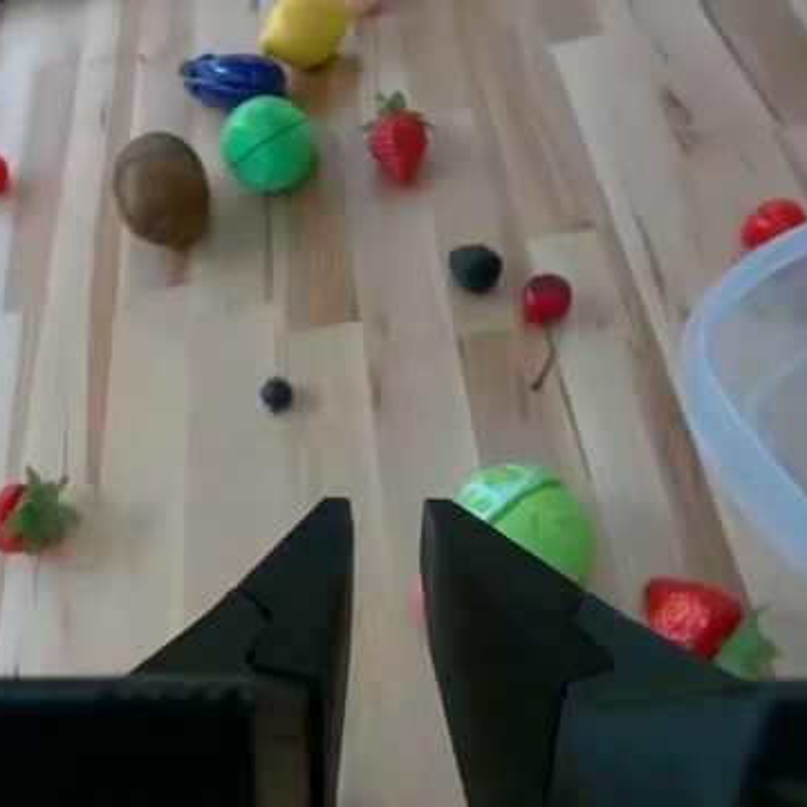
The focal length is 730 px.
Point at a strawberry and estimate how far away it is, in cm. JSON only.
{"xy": [400, 126], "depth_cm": 38.0}
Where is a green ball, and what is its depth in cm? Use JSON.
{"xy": [265, 126], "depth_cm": 38.1}
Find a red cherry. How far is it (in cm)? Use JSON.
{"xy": [778, 216], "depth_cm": 32.9}
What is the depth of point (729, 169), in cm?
36.0
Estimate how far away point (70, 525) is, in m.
0.34
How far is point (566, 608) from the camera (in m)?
0.07
